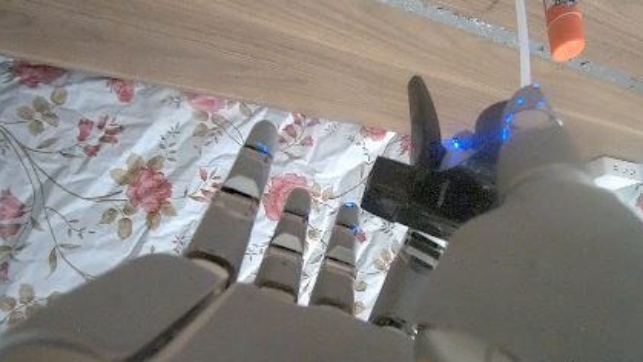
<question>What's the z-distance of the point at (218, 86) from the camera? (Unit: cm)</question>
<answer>Close to 55.2 centimetres.</answer>
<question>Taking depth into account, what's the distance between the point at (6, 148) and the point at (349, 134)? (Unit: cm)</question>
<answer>Looks like 46.1 centimetres.</answer>
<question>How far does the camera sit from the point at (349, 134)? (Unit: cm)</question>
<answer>About 63.1 centimetres from the camera.</answer>
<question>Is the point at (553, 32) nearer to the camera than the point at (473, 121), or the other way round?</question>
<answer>The point at (553, 32) is closest.</answer>
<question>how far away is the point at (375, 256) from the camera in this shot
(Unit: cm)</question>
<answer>That's 56.7 centimetres.</answer>
